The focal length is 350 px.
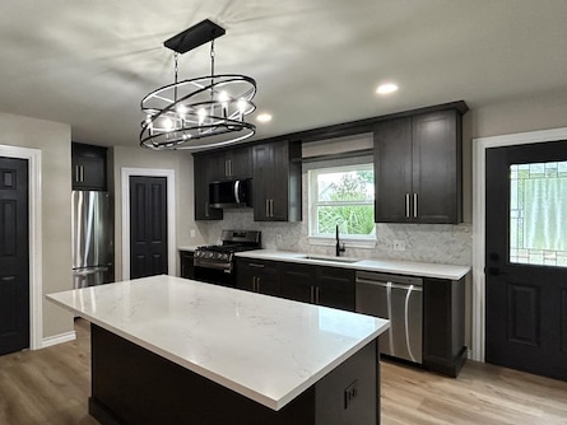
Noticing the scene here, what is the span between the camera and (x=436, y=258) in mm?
3882

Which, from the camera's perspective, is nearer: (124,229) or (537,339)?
(537,339)

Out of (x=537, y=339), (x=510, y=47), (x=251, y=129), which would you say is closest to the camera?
(x=251, y=129)

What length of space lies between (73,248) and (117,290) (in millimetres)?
2327

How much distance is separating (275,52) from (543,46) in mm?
1622

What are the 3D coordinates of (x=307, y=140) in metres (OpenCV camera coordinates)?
(0.27, -0.92, 4.54)

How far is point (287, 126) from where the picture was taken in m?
4.20

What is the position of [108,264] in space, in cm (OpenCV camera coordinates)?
(-250, 73, 471)

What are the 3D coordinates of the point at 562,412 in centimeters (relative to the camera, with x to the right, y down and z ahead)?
(198, 144, 278)

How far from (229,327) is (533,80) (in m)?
2.94

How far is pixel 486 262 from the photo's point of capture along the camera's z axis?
3617 mm

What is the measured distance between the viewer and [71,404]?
98.9 inches

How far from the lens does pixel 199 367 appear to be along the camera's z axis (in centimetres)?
125

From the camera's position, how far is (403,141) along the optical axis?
3762 mm

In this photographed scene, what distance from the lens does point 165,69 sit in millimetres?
2368

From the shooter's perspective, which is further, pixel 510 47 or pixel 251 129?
pixel 510 47

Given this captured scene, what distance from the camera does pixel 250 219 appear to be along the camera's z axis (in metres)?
5.36

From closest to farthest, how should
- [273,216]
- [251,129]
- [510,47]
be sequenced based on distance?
[251,129] → [510,47] → [273,216]

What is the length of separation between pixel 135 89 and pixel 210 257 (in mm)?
2667

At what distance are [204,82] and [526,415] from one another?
11.0 feet

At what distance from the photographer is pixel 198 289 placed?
99.6 inches

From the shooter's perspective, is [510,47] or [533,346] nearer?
[510,47]

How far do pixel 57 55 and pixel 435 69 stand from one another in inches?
101
